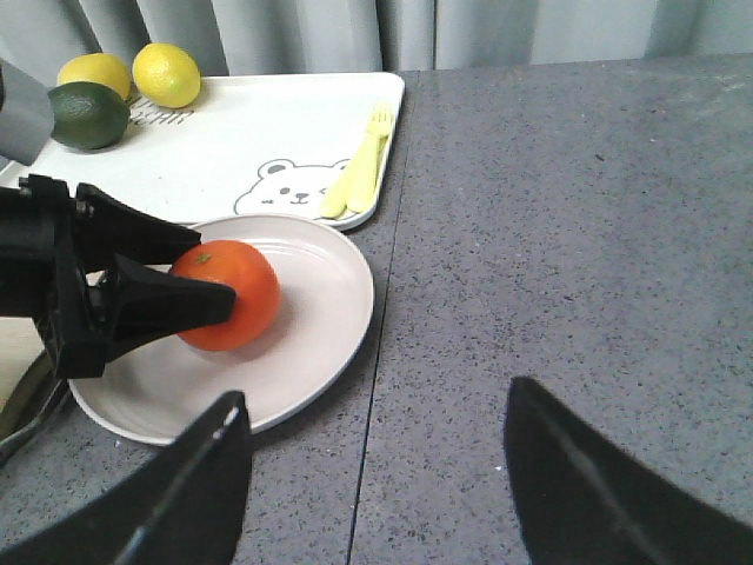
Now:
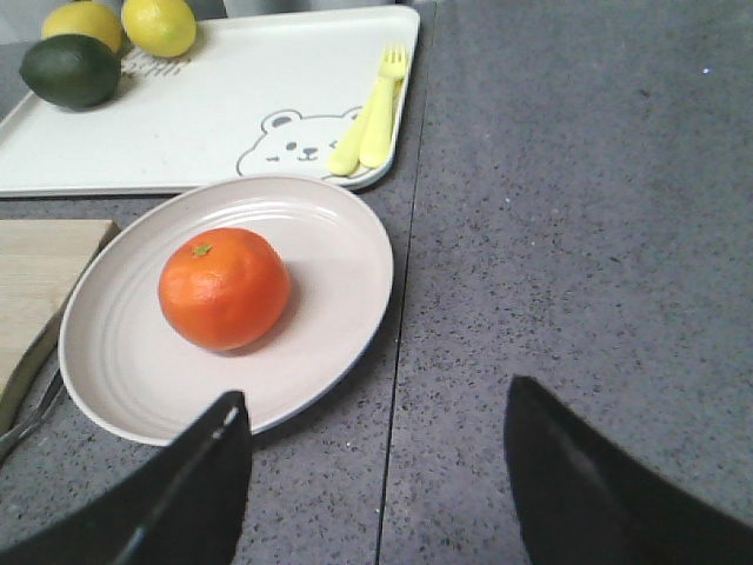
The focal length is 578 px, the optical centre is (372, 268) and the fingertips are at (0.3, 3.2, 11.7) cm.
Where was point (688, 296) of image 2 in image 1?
[630, 330]
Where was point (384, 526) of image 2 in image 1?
[357, 520]
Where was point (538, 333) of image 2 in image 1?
[499, 359]
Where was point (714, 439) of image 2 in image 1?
[647, 450]
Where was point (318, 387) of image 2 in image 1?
[302, 397]
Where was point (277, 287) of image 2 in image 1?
[270, 299]
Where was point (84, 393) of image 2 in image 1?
[87, 396]
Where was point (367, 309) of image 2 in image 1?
[349, 332]
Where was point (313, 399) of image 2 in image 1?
[297, 408]
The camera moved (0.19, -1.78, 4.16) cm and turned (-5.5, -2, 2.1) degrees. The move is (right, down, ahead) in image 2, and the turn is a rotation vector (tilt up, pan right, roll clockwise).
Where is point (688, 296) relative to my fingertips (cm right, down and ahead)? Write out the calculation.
Match in image 1: (630, 330)
Lens distortion: small
With the camera's turn undone = (630, 330) rotated by (5.5, 2, -2.1) degrees = (654, 265)
Shift in x = 654 − 688 = -34 px
Pixels from centre = 654 − 372 = 282 px
Depth = (focal length × move right − pixels from centre × move ahead) ÷ shift = (578 × 0.19 − 282 × 4.16) ÷ (-34) = (109.82 − 1173.12) ÷ (-34) = -1063.3 ÷ (-34) = 31.3 cm
Right of the camera ≈ 17.0 cm
Down from the camera ≈ 1.5 cm
From the fingertips = (right, down, depth) − fingertips = (17.0, 1.5, 31.3) − (0.3, 3.2, 11.7) = (16.7, -1.7, 19.6) cm
Between the fingers? no
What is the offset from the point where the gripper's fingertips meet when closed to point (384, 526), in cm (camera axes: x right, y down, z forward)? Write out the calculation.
Match in image 1: (357, 520)
Lens distortion: small
With the camera's turn undone = (357, 520) rotated by (5.5, 2, -2.1) degrees = (385, 456)
Shift in y = 456 − 526 = -70 px
Pixels from centre = 456 − 268 = 188 px
Depth = (focal length × move down − pixels from centre × move ahead) ÷ shift = (578 × (-1.78) − 188 × 4.16) ÷ (-70) = (-1028.84 − 782.08) ÷ (-70) = -1810.92 ÷ (-70) = 25.9 cm
Right of the camera ≈ 0.5 cm
Down from the camera ≈ 11.4 cm
From the fingertips = (right, down, depth) − fingertips = (0.5, 11.4, 25.9) − (0.3, 3.2, 11.7) = (0.2, 8.2, 14.2) cm
Between the fingers? no
